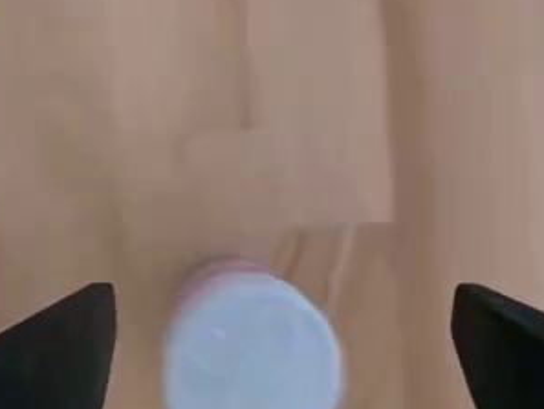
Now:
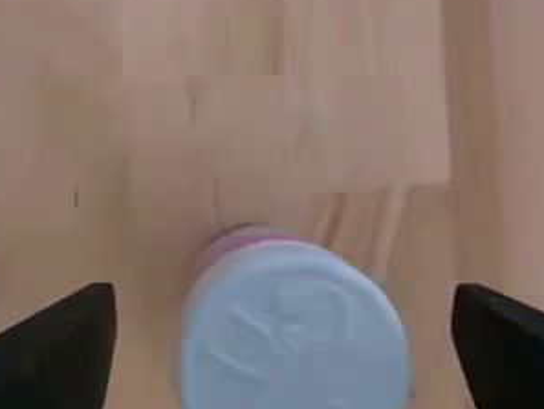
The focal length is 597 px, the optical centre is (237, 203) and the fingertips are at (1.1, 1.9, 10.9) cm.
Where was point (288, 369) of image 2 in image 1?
[252, 379]
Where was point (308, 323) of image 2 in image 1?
[266, 337]
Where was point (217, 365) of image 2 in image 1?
[197, 372]
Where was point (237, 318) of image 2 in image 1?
[213, 334]
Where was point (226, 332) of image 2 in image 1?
[204, 346]
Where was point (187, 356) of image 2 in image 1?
[172, 366]
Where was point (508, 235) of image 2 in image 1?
[441, 267]
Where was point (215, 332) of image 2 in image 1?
[195, 345]
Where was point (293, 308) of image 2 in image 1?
[256, 328]
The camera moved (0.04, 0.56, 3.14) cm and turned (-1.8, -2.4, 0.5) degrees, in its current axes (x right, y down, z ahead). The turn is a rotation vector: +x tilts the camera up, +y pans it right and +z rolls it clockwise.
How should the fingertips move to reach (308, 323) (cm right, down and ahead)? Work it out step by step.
In image 1: (266, 337)
Lens distortion: small
Corrected for the turn = (266, 337) rotated by (1.8, 2.4, -0.5) degrees = (292, 317)
Parallax in x = 292 − 308 = -16 px
Pixels from centre = 292 − 237 = 55 px
Depth = (focal length × move right − pixels from centre × move ahead) / parallax = (597 × 0.04 − 55 × 3.14) / (-16) = (23.88 − 172.7) / (-16) = -148.82 / (-16) = 9.3 cm
Right of the camera = (x − centre x) × depth / focal length = (308 − 237) × 9.3 / 597 = 1.1 cm
Down from the camera = (y − centre y) × depth / focal length = (323 − 203) × 9.3 / 597 = 1.9 cm
From the fingertips = (right, down, depth) − fingertips = (1.1, 1.9, 9.3) − (1.1, 1.9, 10.9) = (0.0, 0.0, -1.6) cm
If I closed now, would that point be between the fingertips? yes
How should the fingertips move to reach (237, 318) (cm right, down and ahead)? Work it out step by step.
In image 1: (213, 334)
Lens distortion: small
Corrected for the turn = (213, 334) rotated by (1.8, 2.4, -0.5) degrees = (239, 314)
Parallax in y = 314 − 318 = -4 px, too small to triangulate
Depth ≈ 9.2 cm
Right of the camera = (x − centre x) × depth / focal length = (237 − 237) × 9.2 / 597 = 0.0 cm
Down from the camera = (y − centre y) × depth / focal length = (318 − 203) × 9.2 / 597 = 1.8 cm
From the fingertips = (right, down, depth) − fingertips = (0.0, 1.8, 9.2) − (1.1, 1.9, 10.9) = (-1.1, -0.1, -1.7) cm
If I closed now, would that point be between the fingertips? yes
